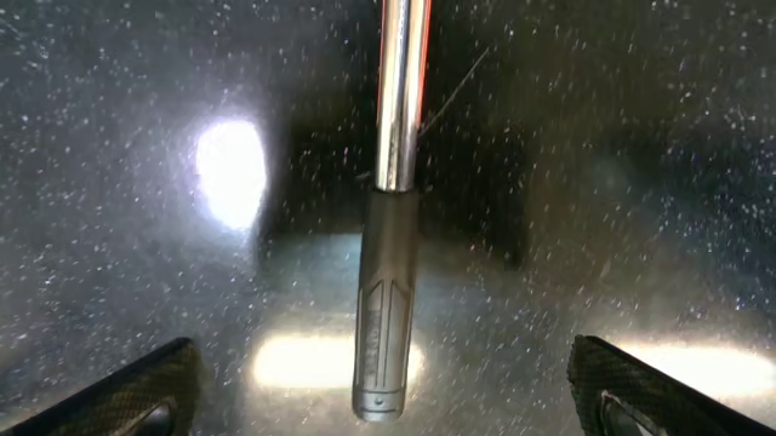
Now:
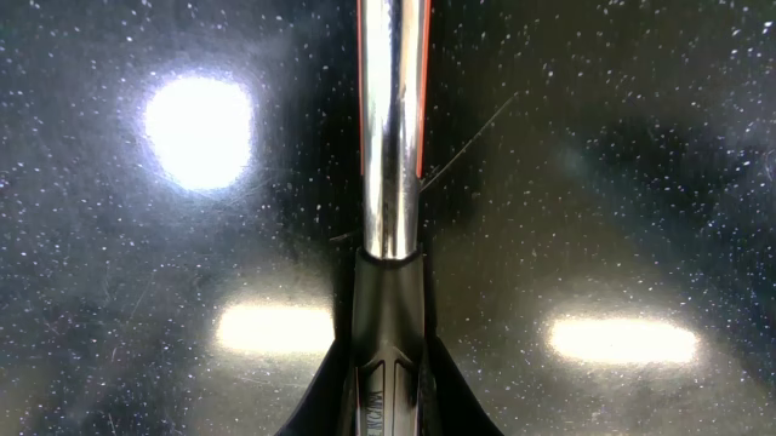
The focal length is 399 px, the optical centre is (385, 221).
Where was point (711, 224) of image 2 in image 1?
[669, 150]
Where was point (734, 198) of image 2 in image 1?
[684, 125]
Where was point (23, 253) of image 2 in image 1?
[137, 198]
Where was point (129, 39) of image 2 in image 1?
[215, 32]
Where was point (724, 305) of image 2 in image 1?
[700, 228]
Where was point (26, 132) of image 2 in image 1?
[146, 104]
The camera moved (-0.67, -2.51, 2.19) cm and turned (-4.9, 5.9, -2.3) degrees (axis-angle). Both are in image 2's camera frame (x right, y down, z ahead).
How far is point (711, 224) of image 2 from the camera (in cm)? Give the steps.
In image 1: (669, 150)
Lens distortion: small
Corrected for the turn = (669, 150) rotated by (4.9, -5.9, 2.3) degrees = (618, 130)
Shift in y = 130 - 224 = -94 px
Pixels from centre = 130 - 221 = -91 px
Depth = (focal length * move down - pixels from centre * move ahead) / shift = (399 * (-2.51) - (-91) * 2.19) / (-94) = (-1001.49 - (-199.29)) / (-94) = -802.2 / (-94) = 8.5 cm
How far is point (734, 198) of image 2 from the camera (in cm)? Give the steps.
In image 1: (684, 125)
Lens distortion: small
Corrected for the turn = (684, 125) rotated by (4.9, -5.9, 2.3) degrees = (634, 107)
Shift in x = 634 - 734 = -100 px
Pixels from centre = 634 - 385 = 249 px
Depth = (focal length * move right - pixels from centre * move ahead) / shift = (399 * (-0.67) - 249 * 2.19) / (-100) = (-267.33 - 545.31) / (-100) = -812.64 / (-100) = 8.1 cm
